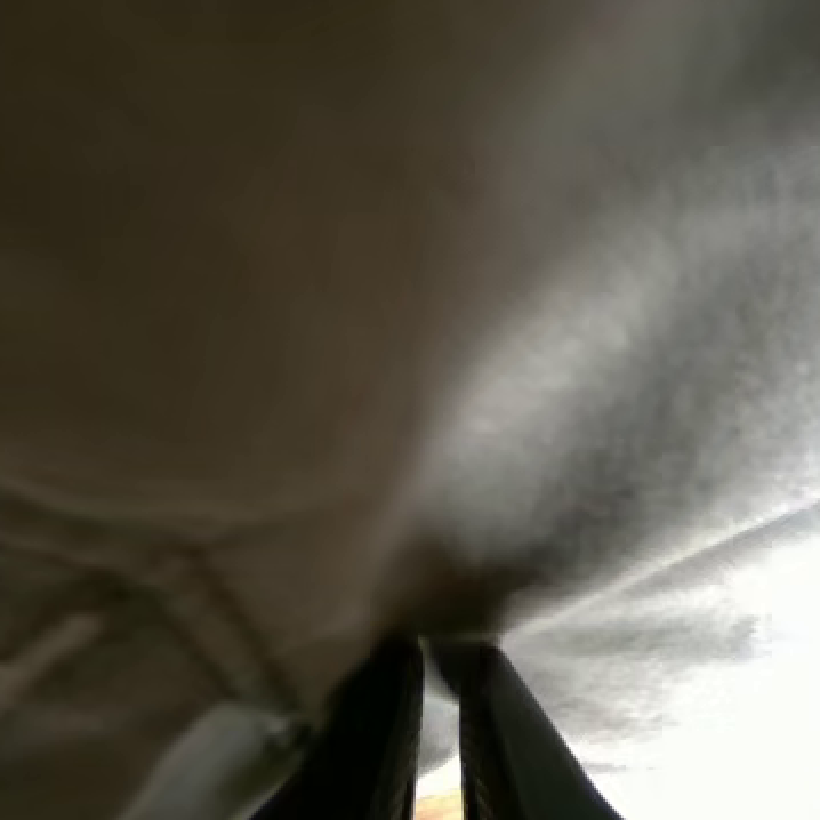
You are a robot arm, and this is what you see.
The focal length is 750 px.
[request] L/R offset to the grey cloth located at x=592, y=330 from the tips?
[reply] 0.016 meters to the right or so.
[request] Compute the up-down displacement of the grey cloth from the gripper's pointing axis in the gripper's own frame.
[reply] That's 0.046 meters up, gripper frame.
